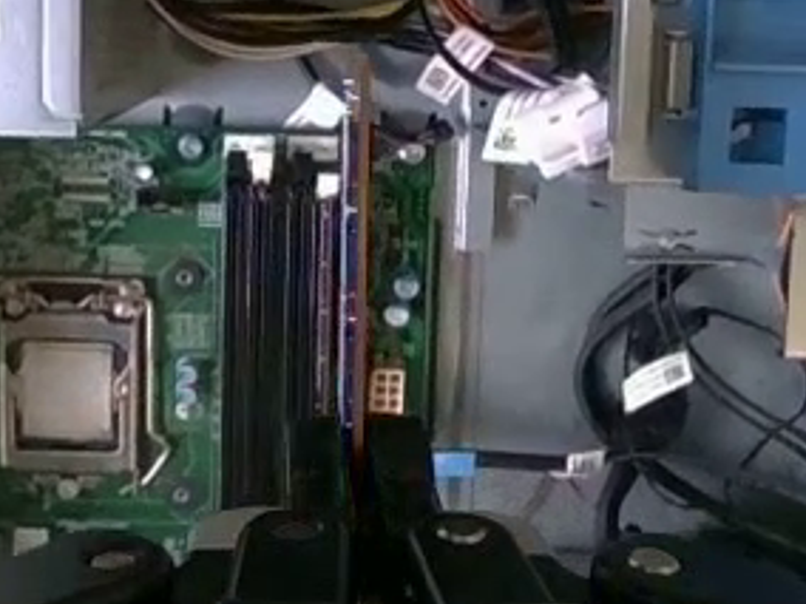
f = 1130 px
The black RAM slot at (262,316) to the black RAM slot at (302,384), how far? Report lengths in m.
Approximately 0.026 metres
